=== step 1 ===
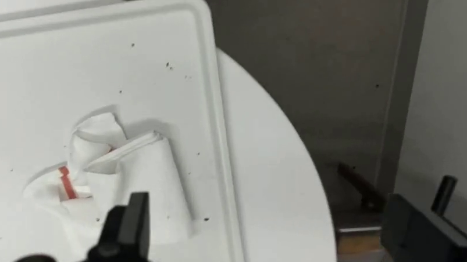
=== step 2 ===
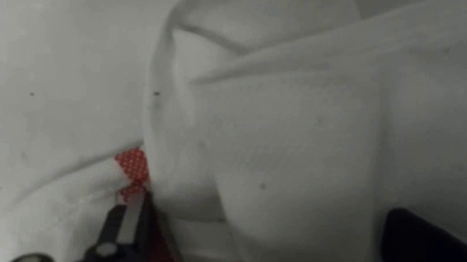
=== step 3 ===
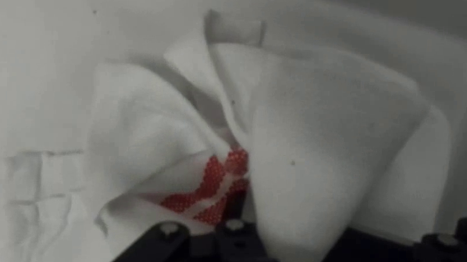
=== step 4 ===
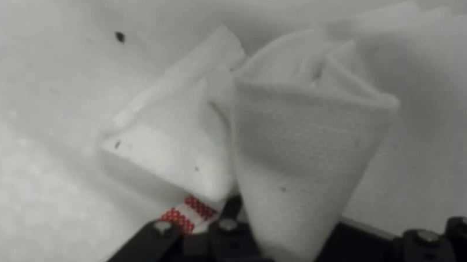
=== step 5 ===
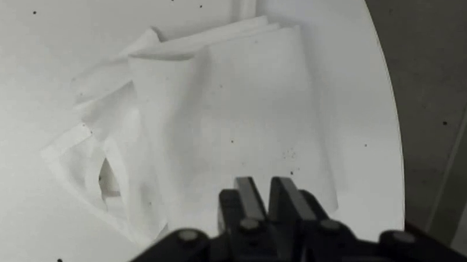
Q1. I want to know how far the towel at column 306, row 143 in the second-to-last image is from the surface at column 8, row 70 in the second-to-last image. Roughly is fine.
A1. About 121 millimeters.

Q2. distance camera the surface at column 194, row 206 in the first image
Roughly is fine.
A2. About 597 millimeters.

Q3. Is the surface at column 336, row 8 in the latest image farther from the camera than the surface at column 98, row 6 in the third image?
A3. Yep.

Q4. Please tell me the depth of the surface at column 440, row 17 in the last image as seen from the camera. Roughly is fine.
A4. About 1186 millimeters.

